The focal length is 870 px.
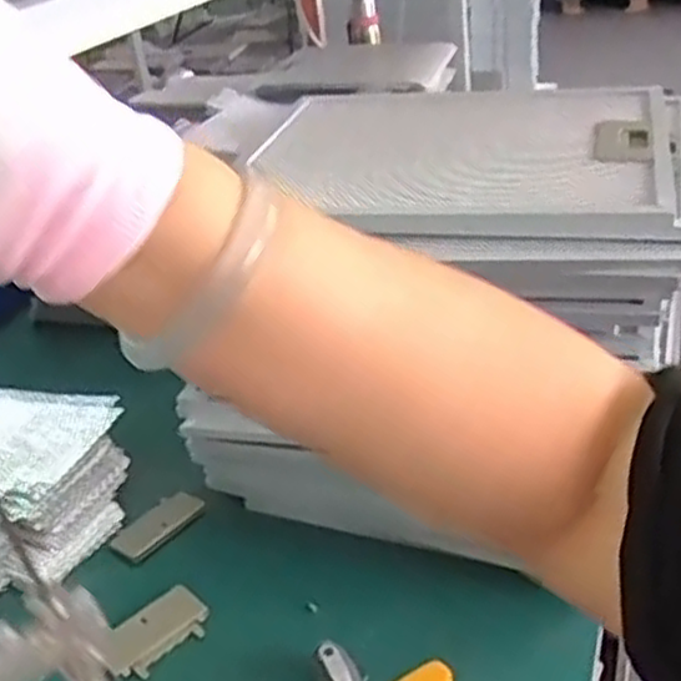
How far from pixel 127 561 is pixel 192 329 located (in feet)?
1.823

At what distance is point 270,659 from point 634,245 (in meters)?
0.420

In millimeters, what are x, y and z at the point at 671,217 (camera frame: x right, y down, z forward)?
(204, -76, 522)

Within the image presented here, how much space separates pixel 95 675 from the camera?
11.90 inches

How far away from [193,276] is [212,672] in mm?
502

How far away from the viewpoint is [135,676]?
2.208 feet

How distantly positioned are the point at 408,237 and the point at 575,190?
0.141 meters

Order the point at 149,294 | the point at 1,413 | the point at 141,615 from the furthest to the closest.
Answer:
the point at 1,413 > the point at 141,615 > the point at 149,294

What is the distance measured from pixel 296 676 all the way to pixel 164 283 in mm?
489

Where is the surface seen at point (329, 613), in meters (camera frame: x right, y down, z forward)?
(-0.008, 0.222, 0.725)

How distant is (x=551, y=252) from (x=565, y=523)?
0.851 ft

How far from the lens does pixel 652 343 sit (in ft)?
1.776

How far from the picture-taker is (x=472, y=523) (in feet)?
1.060

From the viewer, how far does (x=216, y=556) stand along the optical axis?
78.6cm

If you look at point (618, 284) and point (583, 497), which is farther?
point (618, 284)

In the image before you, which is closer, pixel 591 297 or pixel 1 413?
pixel 591 297

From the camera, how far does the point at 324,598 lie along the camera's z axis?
2.415ft

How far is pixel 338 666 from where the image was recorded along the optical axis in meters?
0.640

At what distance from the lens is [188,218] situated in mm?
262

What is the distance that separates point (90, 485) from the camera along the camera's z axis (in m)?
0.796

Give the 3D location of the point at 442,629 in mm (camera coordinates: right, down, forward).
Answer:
(81, 229, 702)

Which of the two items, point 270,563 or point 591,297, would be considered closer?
point 591,297

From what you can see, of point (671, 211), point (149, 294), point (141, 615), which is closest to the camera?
point (149, 294)
